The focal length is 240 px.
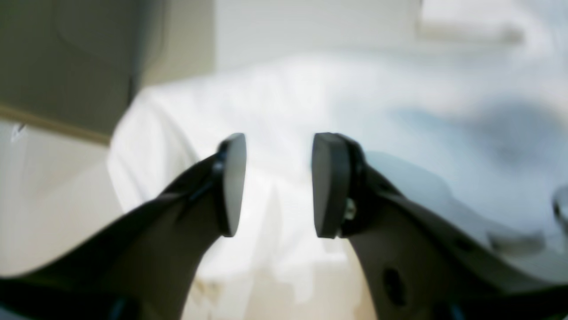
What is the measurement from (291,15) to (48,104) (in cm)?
26.7

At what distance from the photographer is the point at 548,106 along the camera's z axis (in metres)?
0.136

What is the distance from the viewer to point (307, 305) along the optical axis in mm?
170

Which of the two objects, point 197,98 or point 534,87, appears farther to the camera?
point 197,98

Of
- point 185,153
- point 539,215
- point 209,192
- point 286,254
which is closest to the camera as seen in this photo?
point 209,192

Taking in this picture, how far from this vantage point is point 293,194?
0.200 m

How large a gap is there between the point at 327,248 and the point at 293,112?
0.120 metres

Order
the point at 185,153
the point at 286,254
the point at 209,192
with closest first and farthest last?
the point at 209,192 → the point at 286,254 → the point at 185,153

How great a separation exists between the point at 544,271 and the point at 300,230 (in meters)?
0.140

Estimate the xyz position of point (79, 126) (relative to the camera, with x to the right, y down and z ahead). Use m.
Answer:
(-0.231, -0.040, 0.264)

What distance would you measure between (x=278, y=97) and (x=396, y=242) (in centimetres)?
18.8

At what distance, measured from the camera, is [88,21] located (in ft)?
0.981

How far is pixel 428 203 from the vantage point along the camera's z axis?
0.503ft

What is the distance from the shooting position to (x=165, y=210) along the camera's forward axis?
67mm

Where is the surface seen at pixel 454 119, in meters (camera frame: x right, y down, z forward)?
(0.110, -0.029, 0.159)

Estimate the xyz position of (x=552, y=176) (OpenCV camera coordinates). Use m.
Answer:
(0.145, 0.007, 0.130)

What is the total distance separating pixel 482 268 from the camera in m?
0.048

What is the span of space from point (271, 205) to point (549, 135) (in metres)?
0.185

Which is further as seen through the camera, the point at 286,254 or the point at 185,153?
the point at 185,153

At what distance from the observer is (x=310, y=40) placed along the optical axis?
231 mm

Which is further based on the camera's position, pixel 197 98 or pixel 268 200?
pixel 197 98

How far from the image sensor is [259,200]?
21.3 cm

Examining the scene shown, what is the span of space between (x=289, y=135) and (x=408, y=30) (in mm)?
126
